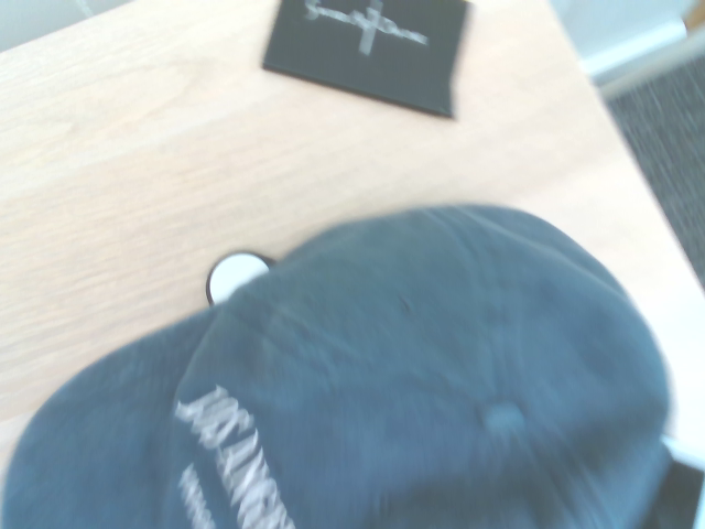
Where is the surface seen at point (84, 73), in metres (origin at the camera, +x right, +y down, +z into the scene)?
(-0.127, -0.087, 0.317)

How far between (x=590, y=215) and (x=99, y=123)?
0.768 feet

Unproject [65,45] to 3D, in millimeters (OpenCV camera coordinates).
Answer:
(-136, -100, 318)

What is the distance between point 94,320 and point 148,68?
12.1cm

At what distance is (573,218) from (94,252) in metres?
0.222

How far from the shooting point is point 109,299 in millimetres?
304

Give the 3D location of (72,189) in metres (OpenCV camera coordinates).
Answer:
(-0.130, -0.032, 0.310)

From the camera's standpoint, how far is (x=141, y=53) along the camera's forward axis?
12.64 inches

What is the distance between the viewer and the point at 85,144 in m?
0.314

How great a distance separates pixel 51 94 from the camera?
1.033 feet

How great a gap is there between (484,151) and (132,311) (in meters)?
0.179

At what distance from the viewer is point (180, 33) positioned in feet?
1.060

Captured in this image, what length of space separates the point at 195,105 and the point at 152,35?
4.0 centimetres

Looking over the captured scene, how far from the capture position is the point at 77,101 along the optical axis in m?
0.316

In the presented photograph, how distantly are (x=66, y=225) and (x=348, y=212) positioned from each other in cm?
12.9

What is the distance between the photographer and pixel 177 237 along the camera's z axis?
1.013 ft

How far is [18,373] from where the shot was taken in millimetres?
296

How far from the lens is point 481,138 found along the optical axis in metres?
0.319
